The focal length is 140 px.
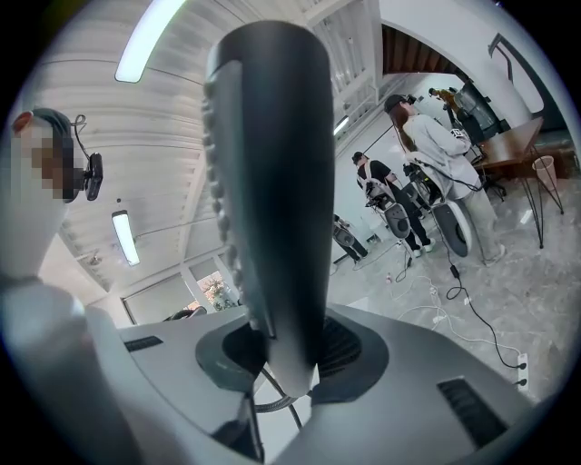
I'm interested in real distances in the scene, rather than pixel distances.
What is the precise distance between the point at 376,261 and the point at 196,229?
12.858ft

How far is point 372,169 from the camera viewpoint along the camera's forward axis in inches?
58.65

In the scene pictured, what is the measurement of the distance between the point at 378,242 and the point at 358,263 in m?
0.833

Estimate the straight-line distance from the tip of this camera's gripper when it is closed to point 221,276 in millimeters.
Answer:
4146

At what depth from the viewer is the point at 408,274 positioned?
58.21 inches

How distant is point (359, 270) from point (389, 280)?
118.0 cm

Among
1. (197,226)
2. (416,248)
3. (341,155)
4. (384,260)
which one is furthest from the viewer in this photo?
(341,155)

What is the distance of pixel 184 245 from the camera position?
97.41 inches

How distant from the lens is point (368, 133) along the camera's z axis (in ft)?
9.815

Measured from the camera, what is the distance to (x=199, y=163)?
4.899 ft

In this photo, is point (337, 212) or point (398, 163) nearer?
point (398, 163)

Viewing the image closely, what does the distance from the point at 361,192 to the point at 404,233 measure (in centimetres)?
243.9

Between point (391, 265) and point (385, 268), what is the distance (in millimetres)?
127

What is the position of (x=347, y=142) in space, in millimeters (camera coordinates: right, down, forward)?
(1441, -2460, 3116)

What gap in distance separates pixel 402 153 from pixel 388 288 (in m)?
2.159

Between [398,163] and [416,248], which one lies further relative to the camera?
[398,163]

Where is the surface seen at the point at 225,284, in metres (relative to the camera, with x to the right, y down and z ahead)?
(-1.896, 1.418, 3.491)

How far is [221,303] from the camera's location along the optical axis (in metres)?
3.124

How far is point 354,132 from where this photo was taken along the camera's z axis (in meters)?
2.946

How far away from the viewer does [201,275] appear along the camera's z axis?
10.362 ft

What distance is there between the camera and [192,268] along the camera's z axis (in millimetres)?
3054

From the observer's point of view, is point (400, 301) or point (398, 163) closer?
point (400, 301)

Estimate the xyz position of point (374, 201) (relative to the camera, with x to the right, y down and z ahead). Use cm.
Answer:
(101.8, -41.5, 154.8)

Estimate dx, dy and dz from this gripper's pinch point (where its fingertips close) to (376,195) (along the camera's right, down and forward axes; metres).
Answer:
(1.030, -0.528, 1.399)

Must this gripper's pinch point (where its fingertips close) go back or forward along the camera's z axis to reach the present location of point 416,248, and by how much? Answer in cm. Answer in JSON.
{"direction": "forward", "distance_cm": 148.6}

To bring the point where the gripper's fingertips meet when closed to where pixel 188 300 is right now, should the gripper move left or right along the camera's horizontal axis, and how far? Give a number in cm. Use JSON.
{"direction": "left", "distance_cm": 249.8}

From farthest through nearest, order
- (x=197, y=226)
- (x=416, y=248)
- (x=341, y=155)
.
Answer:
1. (x=341, y=155)
2. (x=197, y=226)
3. (x=416, y=248)
